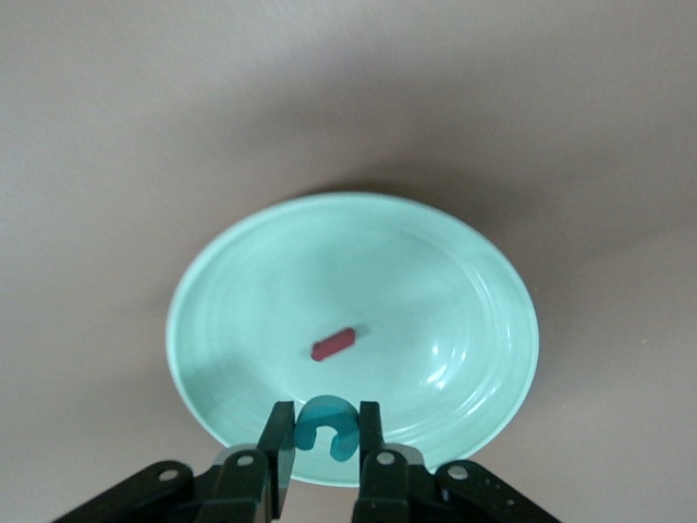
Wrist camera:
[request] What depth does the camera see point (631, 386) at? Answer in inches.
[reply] approx. 10.5 inches
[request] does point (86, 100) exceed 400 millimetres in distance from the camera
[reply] no
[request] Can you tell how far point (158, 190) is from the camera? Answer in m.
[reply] approx. 0.208 metres
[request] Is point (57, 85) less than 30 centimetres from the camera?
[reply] yes
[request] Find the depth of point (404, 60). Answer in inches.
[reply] approx. 7.1 inches
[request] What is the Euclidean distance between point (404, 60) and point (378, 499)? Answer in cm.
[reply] approx. 16.7 centimetres
